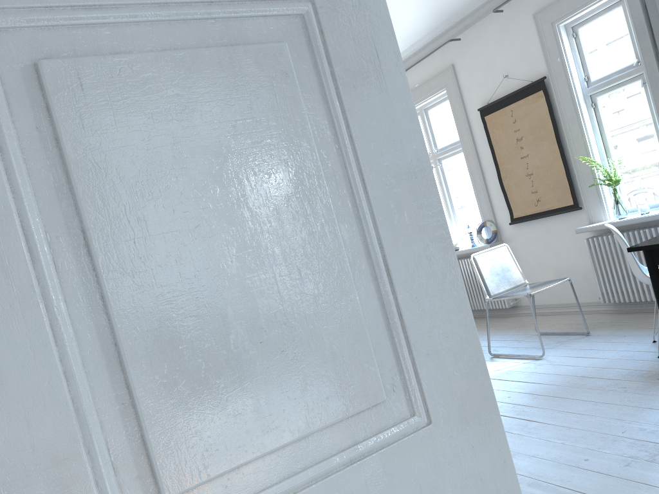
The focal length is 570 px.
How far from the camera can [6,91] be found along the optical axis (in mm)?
593

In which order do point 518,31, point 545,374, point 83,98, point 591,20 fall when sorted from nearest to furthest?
point 83,98 < point 545,374 < point 591,20 < point 518,31

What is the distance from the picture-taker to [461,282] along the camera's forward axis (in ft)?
2.76

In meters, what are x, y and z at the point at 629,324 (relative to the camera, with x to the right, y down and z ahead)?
(2.22, 0.50, 4.22)

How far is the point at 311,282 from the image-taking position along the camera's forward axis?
0.73 meters

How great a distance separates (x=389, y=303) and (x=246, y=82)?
0.34 metres

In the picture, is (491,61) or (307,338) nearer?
(307,338)

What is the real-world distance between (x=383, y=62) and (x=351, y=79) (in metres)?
0.07

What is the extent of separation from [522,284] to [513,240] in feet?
3.43

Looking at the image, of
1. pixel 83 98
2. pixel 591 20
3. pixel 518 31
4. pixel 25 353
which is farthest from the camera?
pixel 518 31

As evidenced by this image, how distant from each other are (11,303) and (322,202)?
0.37m

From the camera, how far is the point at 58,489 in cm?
57

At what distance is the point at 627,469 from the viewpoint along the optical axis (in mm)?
2234

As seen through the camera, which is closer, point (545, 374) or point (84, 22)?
point (84, 22)

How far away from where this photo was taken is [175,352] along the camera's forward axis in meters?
0.64

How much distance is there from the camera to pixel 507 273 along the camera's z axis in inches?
177

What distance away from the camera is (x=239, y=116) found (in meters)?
0.71

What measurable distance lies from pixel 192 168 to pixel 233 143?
2.5 inches

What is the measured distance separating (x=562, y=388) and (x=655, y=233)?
1.60 metres

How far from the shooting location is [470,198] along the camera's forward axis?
19.6 feet

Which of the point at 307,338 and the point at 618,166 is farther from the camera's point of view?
the point at 618,166

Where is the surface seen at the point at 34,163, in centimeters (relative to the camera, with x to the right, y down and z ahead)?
(-31, -10, 60)

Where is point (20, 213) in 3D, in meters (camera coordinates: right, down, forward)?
(-0.32, -0.04, 0.58)
